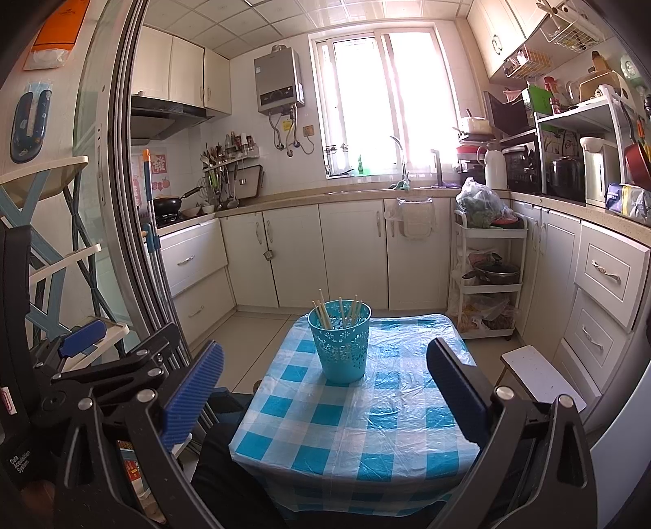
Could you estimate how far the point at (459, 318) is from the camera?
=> The distance from the camera to the point at (459, 318) is 1.14 meters.
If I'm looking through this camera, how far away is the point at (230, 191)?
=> The camera depth at the point at (230, 191) is 1.91 meters.
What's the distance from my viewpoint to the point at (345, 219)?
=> The camera sees the point at (345, 219) at a depth of 1.38 meters.
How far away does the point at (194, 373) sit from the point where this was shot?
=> In this image, the depth of the point at (194, 373) is roughly 0.08 meters.
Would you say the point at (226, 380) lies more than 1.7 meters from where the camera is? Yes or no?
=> no
